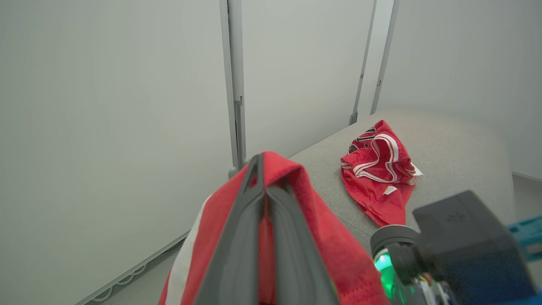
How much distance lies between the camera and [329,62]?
3.516 ft

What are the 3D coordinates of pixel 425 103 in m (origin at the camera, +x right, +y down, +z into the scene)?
(0.913, -0.251, 1.189)

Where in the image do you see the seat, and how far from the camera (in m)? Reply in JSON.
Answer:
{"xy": [449, 143], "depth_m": 0.677}

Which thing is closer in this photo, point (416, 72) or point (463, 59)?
point (463, 59)

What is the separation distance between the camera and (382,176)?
1.510 ft

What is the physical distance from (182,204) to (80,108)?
0.388m

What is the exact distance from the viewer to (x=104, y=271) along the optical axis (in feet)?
1.763

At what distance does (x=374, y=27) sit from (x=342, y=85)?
1.369 ft

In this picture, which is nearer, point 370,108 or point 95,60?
point 95,60

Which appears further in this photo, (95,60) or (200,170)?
(200,170)

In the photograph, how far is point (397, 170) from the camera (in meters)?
0.441

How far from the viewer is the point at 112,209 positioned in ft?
1.680

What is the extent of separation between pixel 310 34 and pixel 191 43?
0.556 meters

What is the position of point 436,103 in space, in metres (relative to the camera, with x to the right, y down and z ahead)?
(0.946, -0.240, 1.142)

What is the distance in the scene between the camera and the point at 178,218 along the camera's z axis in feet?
2.204

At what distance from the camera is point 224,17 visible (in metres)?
0.589

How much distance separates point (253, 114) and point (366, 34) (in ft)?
3.320

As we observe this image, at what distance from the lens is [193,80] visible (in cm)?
57.5
